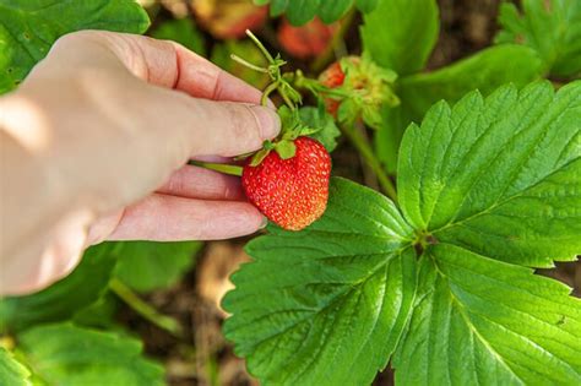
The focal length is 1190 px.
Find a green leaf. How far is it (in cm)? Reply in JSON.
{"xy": [454, 90], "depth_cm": 54.8}
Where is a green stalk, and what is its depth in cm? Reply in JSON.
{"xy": [370, 159], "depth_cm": 56.3}
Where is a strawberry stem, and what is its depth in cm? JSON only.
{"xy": [273, 75], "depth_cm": 45.2}
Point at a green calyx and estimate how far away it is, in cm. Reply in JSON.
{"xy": [284, 136], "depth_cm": 44.9}
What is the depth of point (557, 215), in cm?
45.7
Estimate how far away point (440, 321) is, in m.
0.471
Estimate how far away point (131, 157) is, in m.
0.369
